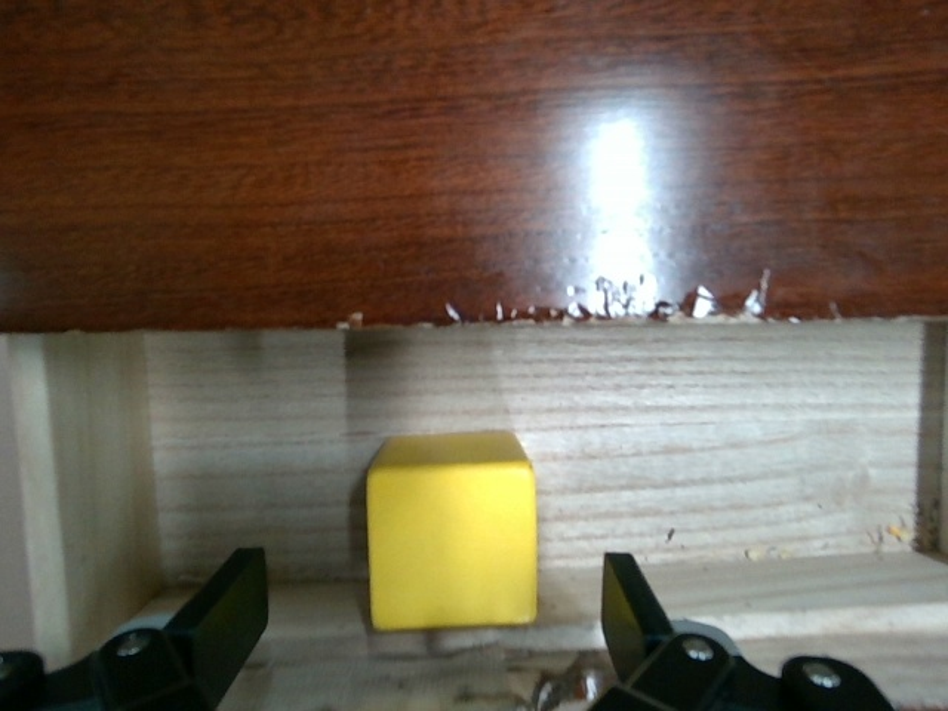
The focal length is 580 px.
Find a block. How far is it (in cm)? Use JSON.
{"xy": [451, 529], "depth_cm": 16.8}
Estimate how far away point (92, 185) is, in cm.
12.1
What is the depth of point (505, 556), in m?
0.17
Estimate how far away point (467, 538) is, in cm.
16.8
